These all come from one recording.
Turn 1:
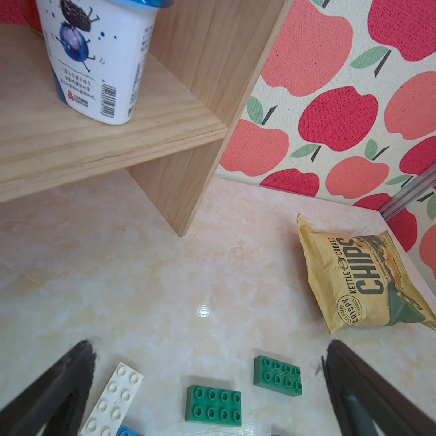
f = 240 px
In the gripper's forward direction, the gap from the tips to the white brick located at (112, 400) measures 83 mm.
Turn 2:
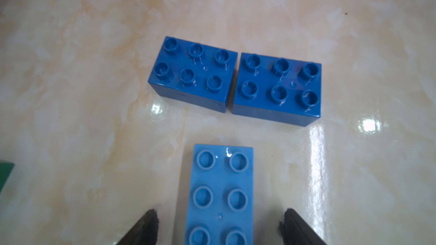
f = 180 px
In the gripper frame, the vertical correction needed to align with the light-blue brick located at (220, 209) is 17 mm up.
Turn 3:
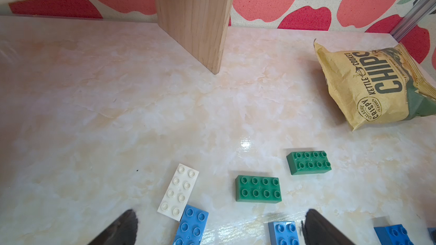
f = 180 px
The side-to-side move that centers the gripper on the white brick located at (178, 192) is 58 mm to the left.
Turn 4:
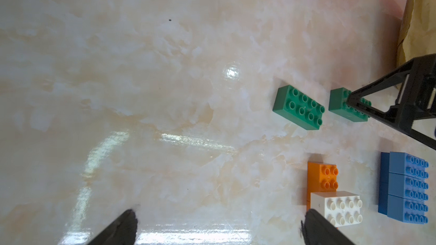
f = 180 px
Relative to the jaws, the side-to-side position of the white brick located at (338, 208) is 135 mm to the right.
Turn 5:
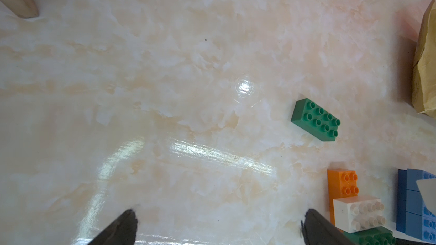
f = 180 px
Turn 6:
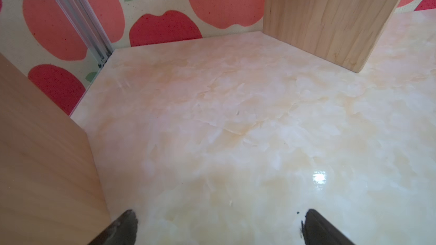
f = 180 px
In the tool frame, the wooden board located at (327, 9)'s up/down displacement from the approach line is 104 mm up.
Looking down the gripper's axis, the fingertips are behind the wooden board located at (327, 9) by 242 mm.
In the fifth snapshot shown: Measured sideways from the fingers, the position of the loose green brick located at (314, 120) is 124 mm to the right.
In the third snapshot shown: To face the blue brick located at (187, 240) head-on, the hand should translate 42 mm to the left and 131 mm down.
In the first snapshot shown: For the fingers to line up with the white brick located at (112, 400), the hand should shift 103 mm to the left.
